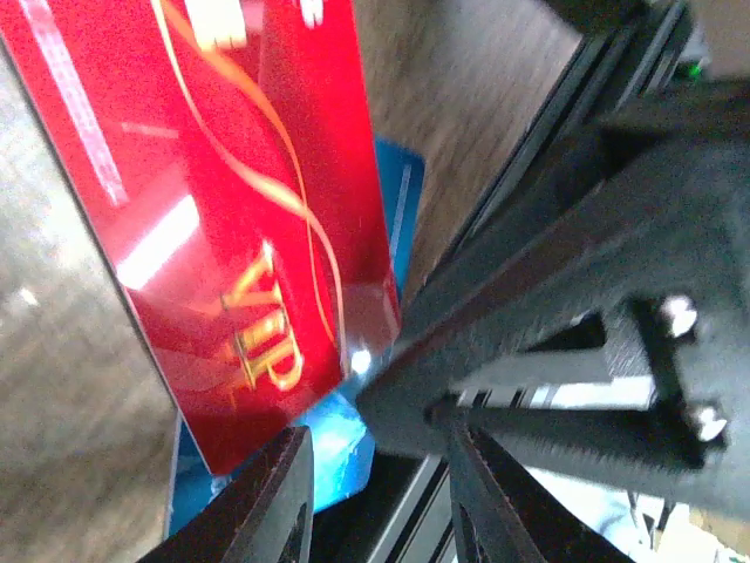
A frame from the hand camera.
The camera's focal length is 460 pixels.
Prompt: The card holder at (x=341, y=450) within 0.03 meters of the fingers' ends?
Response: yes

